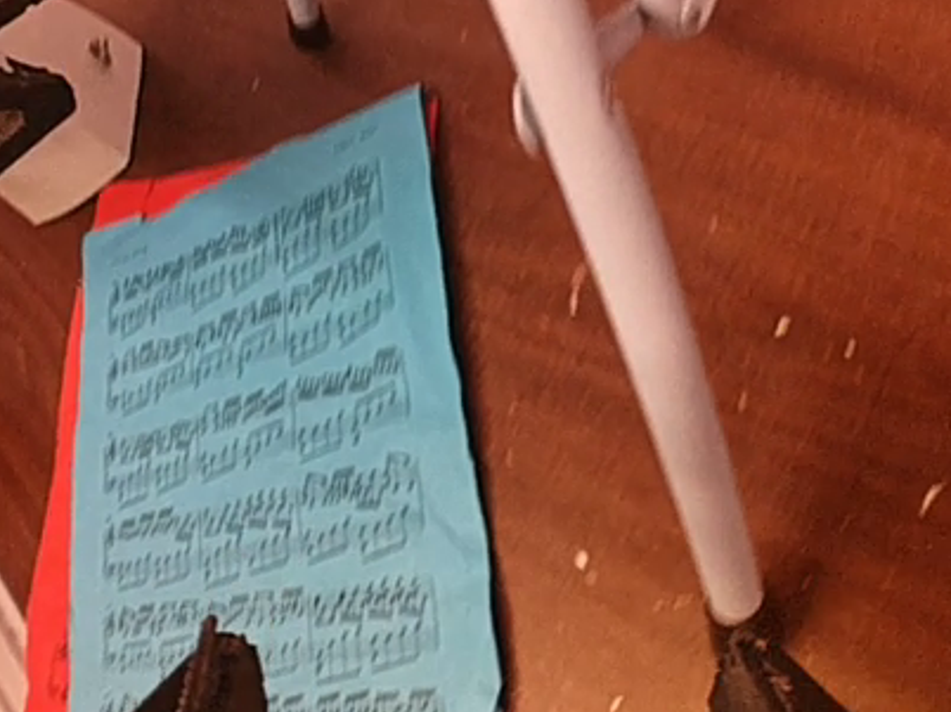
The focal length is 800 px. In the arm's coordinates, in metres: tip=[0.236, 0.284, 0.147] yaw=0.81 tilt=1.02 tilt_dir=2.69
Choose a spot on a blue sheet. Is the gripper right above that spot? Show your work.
Blue sheet: pixel (277, 469)
Spot straight below the gripper: (703, 659)
Offset right in the image ≈ -0.149 m
Offset up in the image ≈ 0.074 m
Image right, in the arm's axes = (cos(yaw), sin(yaw)) = (cos(0.81), sin(0.81)) = (0.689, 0.724)
Image up, in the arm's axes = (-sin(yaw), cos(yaw)) = (-0.724, 0.689)
Move = offset right × image right + offset up × image up = -0.149 × (0.689, 0.724) + 0.074 × (-0.724, 0.689) = (-0.156, -0.057) m
Goal = tip + move = (0.236, 0.284) + (-0.156, -0.057) = (0.080, 0.227) m
Distance to move = √((-0.156)² + (-0.057)²) = 0.166 m
Lined up (within 0.02 m)? 0.166 ≥ 0.02, so no
